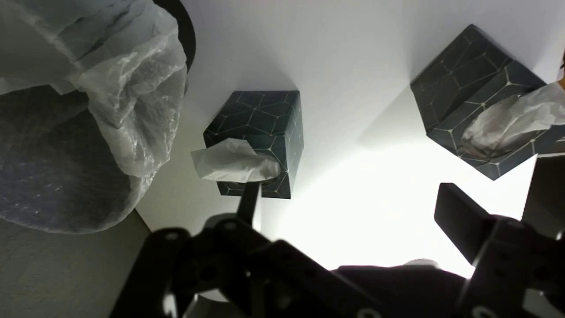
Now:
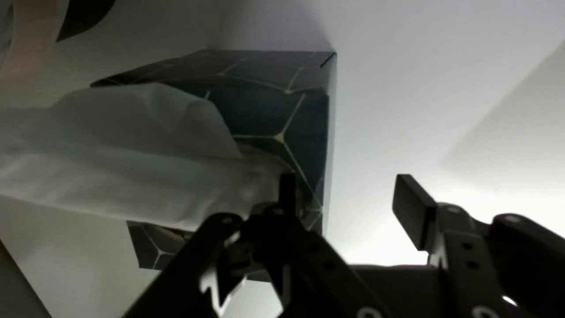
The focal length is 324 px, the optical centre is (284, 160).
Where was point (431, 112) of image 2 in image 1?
[346, 118]
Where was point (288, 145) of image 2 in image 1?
[273, 151]
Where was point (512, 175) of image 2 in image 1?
[388, 146]
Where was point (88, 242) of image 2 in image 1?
[168, 183]
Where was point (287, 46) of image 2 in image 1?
[273, 87]
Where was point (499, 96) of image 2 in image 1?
[376, 111]
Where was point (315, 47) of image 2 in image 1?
[288, 88]
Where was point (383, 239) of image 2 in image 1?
[330, 177]
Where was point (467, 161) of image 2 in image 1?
[366, 140]
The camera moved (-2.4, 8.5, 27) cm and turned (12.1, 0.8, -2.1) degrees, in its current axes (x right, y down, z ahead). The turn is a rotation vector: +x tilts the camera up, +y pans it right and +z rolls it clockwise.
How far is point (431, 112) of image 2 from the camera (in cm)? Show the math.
Same point in image 1: (346, 118)
Lens distortion: small
Without the rotation = (346, 118) rotated by (-12.1, -0.8, 2.1) degrees = (341, 189)
Parallax in x = 341 − 431 = -90 px
Pixels from centre = 341 − 284 = 57 px
Depth = (focal length × move right − pixels from centre × move ahead) / parallax = (324 × (-2.4) − 57 × 27) / (-90) = (-777.6 − 1539) / (-90) = -2316.6 / (-90) = 25.7 cm
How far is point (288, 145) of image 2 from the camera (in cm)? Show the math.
Same point in image 1: (273, 151)
Lens distortion: small
Without the rotation = (273, 151) rotated by (-12.1, -0.8, 2.1) degrees = (267, 220)
Parallax in y = 220 − 145 = 75 px
Pixels from centre = 220 − 160 = 60 px
Depth = (focal length × move down − pixels from centre × move ahead) / parallax = (324 × 8.5 − 60 × 27) / 75 = (2754 − 1620) / 75 = 1134 / 75 = 15.1 cm
